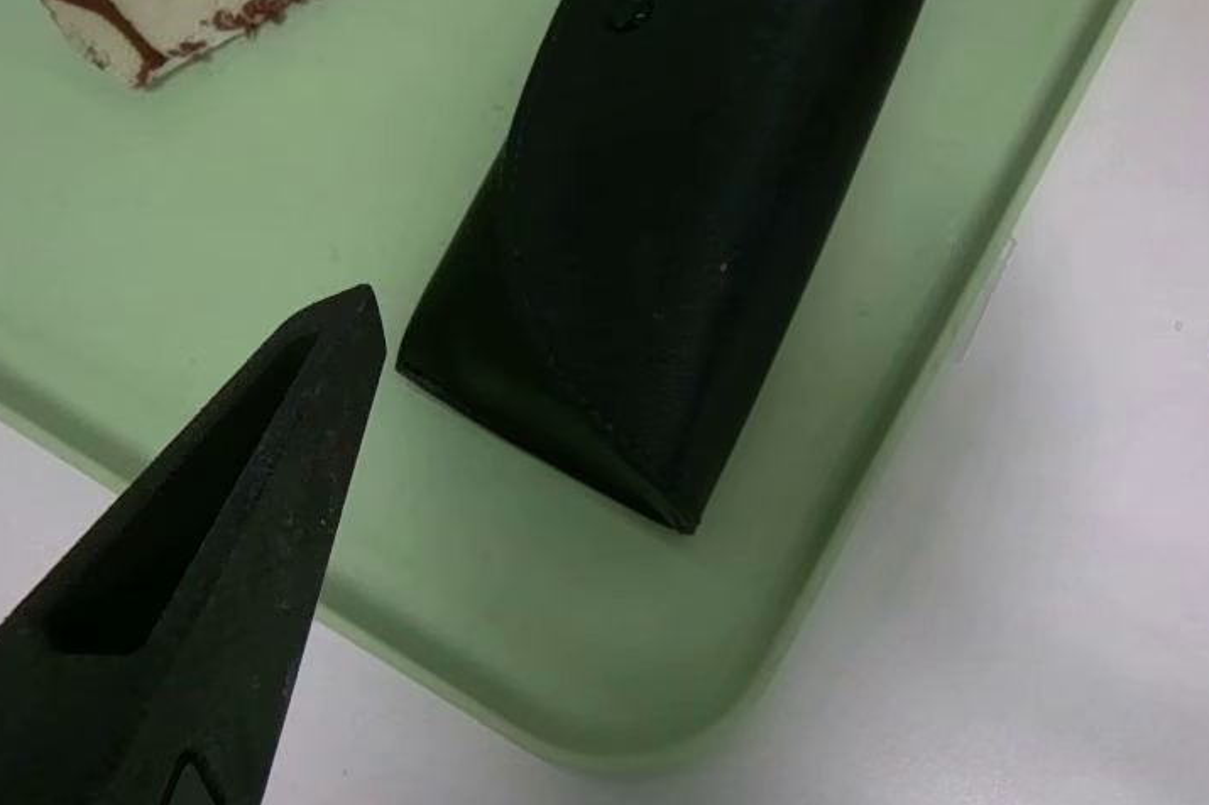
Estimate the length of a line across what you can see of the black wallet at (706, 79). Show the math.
Physical size ~ 6.7 cm
Opposite edges: (559, 11), (861, 152)
Size in the image = sqrt((861 - 559)**2 + (152 - 11)**2) = 333 px
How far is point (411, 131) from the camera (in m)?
0.248
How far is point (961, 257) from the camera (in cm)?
23.6
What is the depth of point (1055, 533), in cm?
22.4
